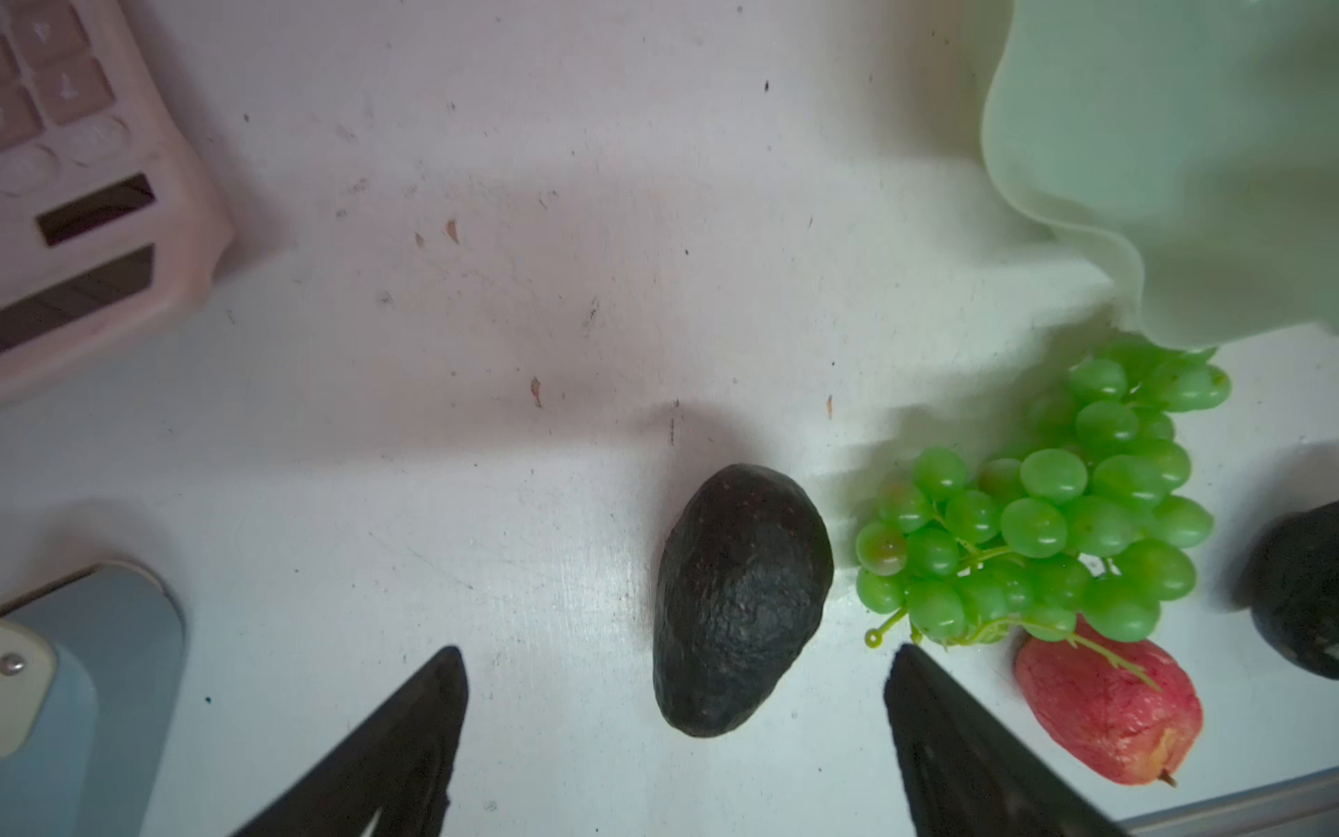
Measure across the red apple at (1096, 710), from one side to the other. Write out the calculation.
True size ≈ 5.2 cm
Edge pixels: (1067, 750), (1149, 641)
Size in the image = √((1149 − 1067)² + (750 − 641)²) = 136 px
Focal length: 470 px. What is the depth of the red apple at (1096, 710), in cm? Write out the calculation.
Depth = focal length × true size / size in the image = 470 × 5.2 / 136 = 18.0 cm
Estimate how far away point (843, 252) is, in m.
0.192
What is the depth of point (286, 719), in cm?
18.5
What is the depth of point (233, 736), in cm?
18.3
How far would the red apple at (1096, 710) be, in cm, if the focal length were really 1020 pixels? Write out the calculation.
Depth = focal length × true size / size in the image = 1020 × 5.2 / 136 = 39.0 cm
